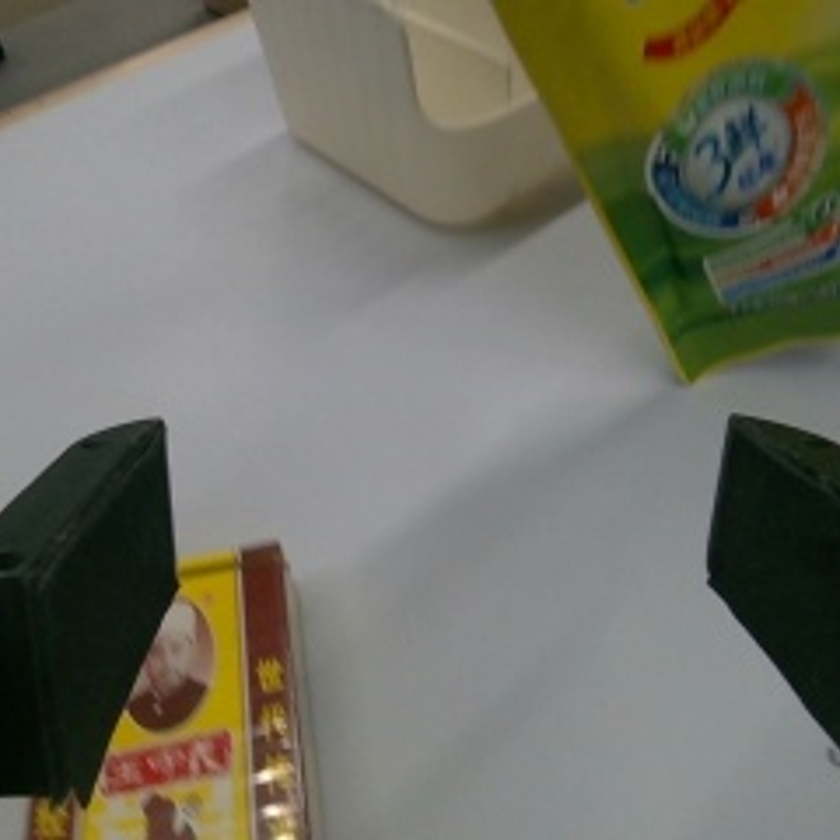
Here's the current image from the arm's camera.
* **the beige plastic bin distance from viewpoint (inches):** 12.3
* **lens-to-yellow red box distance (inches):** 6.4
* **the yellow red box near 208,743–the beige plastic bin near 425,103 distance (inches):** 10.1
